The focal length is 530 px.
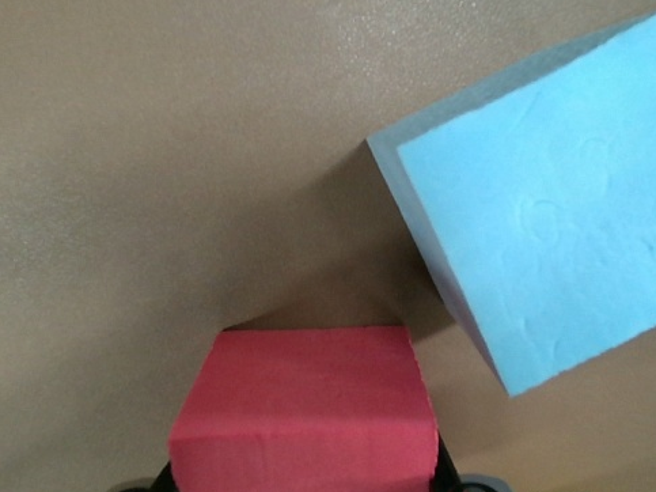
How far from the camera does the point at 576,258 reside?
0.348 feet

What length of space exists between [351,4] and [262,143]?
0.05 meters

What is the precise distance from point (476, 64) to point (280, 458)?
0.12 m

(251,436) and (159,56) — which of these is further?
(159,56)

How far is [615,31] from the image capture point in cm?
10.0

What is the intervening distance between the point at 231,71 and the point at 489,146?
0.08 meters

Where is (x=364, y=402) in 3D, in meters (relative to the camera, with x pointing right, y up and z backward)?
(0.009, -0.037, -0.124)

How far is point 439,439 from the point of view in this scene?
0.463ft

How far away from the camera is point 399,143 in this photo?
0.342ft

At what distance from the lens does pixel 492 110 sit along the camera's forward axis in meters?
0.10

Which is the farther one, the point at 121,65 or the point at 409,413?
the point at 121,65

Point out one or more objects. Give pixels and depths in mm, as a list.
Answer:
- red block (307,420): 118 mm
- tilted light blue block (564,224): 104 mm

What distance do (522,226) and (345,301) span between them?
75 mm

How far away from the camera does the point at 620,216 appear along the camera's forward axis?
4.09 inches

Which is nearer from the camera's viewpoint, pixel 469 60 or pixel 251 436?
pixel 251 436

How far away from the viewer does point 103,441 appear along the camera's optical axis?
0.18m

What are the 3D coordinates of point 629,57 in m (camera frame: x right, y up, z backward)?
(0.057, 0.036, -0.097)

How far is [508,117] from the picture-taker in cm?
10.0
